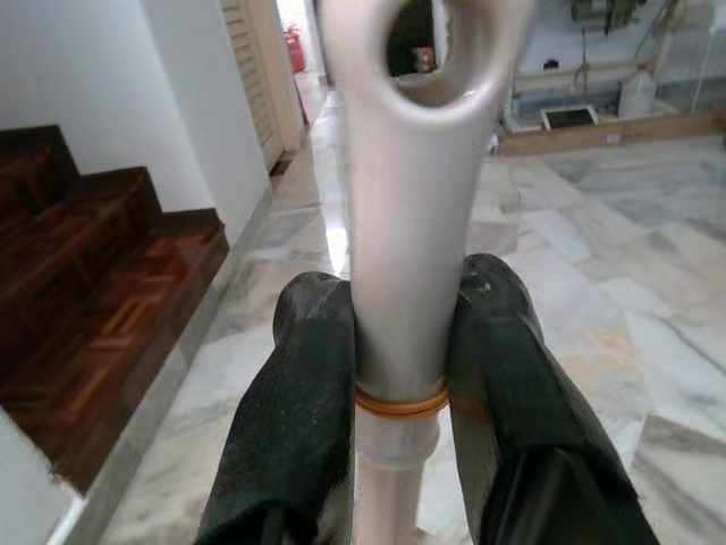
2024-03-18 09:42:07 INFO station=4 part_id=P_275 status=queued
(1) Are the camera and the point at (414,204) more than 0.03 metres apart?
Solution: yes
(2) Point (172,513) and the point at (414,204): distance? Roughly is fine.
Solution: around 1.00 metres
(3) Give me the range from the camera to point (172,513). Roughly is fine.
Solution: around 0.87 metres
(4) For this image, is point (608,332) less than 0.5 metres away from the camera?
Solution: no
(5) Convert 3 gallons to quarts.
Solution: 12 quarts
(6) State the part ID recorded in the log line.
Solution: The part ID is P_275.
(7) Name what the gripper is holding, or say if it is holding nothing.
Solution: A pale tube with a hole near its top
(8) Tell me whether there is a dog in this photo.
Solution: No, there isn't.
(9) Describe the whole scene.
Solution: The view looks along an indoor floor of pale, marble-like stone, with a dark wooden staircase on the left and a louvered door beyond it. In the foreground, two black gripper fingers are closed around a pale tube with a hole near its top. Various items, including a white container, sit in the background on the right.
